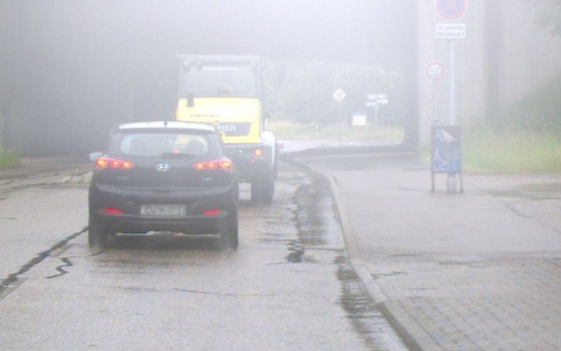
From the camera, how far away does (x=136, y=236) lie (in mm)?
26575

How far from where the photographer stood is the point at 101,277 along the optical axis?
21.5m

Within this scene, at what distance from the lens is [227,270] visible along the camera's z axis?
22.8 m

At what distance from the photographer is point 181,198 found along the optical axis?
26.5 m

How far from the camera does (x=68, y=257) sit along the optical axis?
2459 centimetres

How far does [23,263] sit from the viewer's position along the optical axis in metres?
23.0

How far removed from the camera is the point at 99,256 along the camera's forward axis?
24688 millimetres
